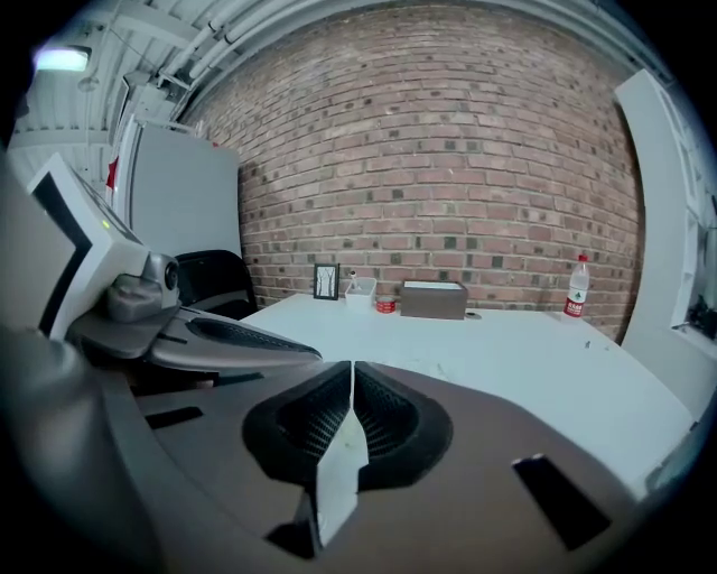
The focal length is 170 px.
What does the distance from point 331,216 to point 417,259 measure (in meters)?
0.37

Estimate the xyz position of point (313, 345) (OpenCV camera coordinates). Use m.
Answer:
(-0.107, 0.152, 0.381)

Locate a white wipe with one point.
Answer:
(340,471)

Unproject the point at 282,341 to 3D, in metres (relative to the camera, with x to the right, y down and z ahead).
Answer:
(-0.051, 0.040, 0.105)

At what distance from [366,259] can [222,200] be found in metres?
0.72

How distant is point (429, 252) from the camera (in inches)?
22.02

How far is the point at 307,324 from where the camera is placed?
0.48 meters

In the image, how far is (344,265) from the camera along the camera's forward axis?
0.67 metres

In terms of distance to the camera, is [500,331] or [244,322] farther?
[244,322]

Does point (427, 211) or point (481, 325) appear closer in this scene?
point (481, 325)

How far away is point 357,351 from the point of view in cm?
36.0

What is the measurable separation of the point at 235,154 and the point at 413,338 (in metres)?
1.10

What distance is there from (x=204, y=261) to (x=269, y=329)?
1.355 feet

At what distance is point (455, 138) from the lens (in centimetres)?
43.2

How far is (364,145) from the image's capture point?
533 millimetres

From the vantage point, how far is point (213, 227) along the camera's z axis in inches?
23.11

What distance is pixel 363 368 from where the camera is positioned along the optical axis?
93mm

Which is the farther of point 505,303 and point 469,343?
point 505,303
